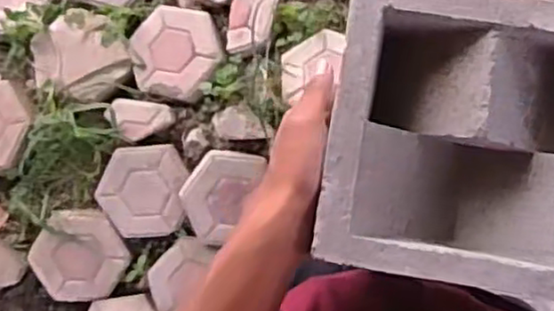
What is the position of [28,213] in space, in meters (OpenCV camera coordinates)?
(-0.540, 0.128, 1.590)

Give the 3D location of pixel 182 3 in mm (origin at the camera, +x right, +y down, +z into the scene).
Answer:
(-211, -346, 1593)

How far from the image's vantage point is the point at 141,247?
1565 mm

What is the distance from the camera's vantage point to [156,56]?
5.115 ft

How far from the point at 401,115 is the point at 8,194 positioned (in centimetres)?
127.5

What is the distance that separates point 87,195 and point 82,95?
0.717ft

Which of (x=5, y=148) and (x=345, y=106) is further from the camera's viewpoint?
(x=5, y=148)

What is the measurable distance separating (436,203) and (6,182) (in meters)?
1.33

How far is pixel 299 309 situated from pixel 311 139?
0.464 ft

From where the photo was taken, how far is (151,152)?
152.8 centimetres

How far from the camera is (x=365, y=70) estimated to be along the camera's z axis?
46.4 cm

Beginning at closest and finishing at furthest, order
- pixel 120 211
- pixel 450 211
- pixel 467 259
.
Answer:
1. pixel 467 259
2. pixel 450 211
3. pixel 120 211

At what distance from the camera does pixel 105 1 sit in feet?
5.22

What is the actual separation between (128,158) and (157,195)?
101 mm

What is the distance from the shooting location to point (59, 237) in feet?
5.10

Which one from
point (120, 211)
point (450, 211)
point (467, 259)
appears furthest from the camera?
point (120, 211)

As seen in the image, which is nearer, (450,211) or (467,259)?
(467,259)

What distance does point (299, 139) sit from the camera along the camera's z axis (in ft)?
1.53

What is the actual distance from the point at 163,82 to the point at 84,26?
0.737 feet

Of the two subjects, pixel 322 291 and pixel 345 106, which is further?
pixel 322 291

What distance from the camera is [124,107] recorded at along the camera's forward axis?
1.54 meters

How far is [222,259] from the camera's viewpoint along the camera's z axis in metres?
0.46

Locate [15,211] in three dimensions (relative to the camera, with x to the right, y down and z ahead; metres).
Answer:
(-0.569, 0.122, 1.594)
